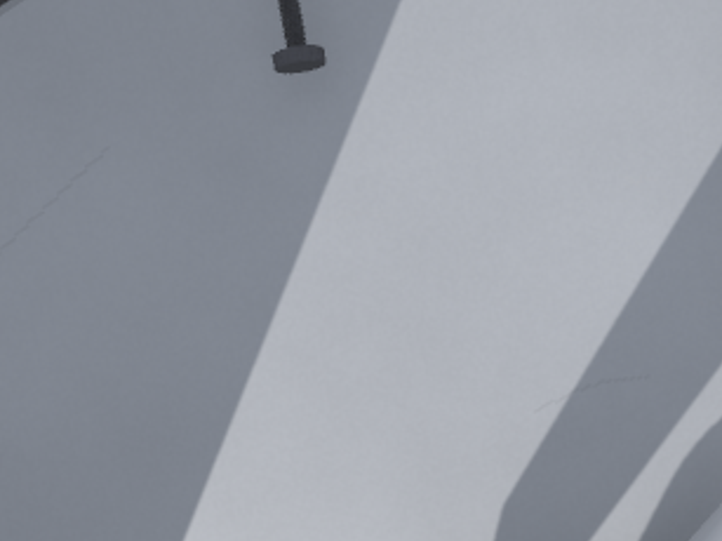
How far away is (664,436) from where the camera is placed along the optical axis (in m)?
0.126

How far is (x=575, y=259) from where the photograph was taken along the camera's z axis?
12.5cm

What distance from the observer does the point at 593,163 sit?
0.409 ft

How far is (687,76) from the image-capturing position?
12.4 centimetres

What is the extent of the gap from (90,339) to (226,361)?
0.020 metres

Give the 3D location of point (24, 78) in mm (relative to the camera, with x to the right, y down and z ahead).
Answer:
(-47, -27, 128)

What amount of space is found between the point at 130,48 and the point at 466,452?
0.248ft

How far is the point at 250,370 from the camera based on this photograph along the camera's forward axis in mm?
128

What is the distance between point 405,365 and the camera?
5.01 inches

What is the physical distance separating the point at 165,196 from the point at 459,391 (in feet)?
0.168

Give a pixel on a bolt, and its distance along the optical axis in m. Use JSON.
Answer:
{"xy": [290, 12], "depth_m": 0.121}

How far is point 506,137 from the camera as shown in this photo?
0.411 ft

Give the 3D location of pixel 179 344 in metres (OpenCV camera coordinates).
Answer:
(-0.026, 0.011, 0.129)

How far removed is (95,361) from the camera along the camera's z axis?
129 millimetres
